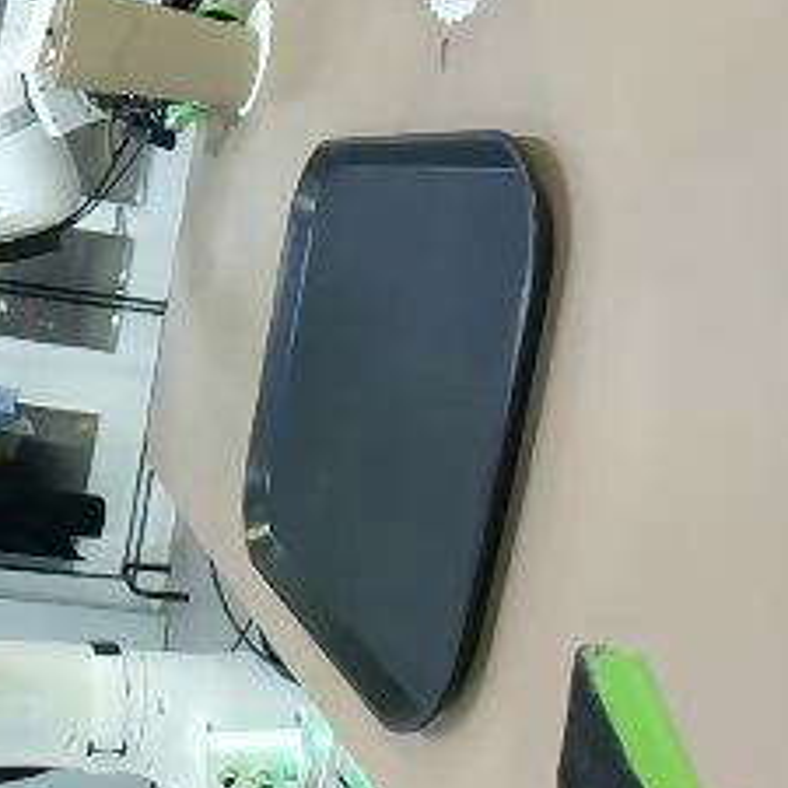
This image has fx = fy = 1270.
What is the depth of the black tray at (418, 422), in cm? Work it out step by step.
Physical span ≈ 26.4 cm
Edge pixels: (350, 684), (444, 135)
Span in the image = √((444 − 350)² + (684 − 135)²) = 557 px
Depth = focal length × physical span / span in the image = 1270 × 26.4 / 557 = 60.2 cm
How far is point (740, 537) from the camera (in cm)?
35.1
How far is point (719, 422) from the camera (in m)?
0.369
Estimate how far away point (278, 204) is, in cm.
88.2
